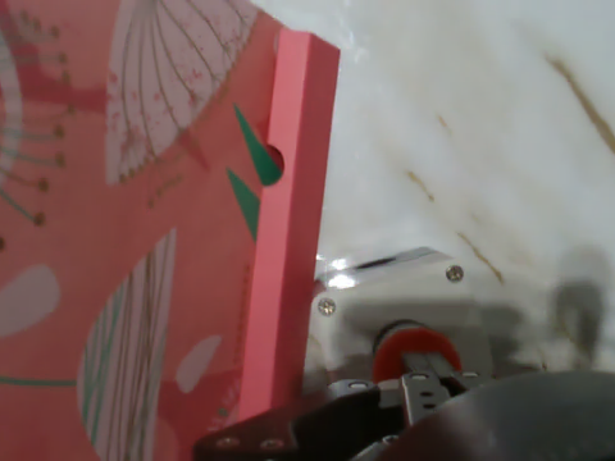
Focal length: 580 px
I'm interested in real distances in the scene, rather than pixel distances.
spatial distance the spot at pixel (x=474, y=85) to the spot at pixel (x=149, y=231):
19.1 cm.
the spot at pixel (x=482, y=136) z distance from camera:
31.1 cm.
distance from camera to the spot at pixel (x=149, y=231):
21.8 cm.
camera depth of the spot at pixel (x=81, y=122):
18.4 cm.
point-to-point distance the spot at pixel (x=81, y=122)–the spot at pixel (x=482, y=136):
20.9 cm.
camera range to the spot at pixel (x=273, y=191):
28.6 cm.
Distance (the spot at pixel (x=273, y=191), the spot at pixel (x=463, y=132)):
10.9 cm.
the spot at pixel (x=484, y=86) z-depth:
30.9 cm.
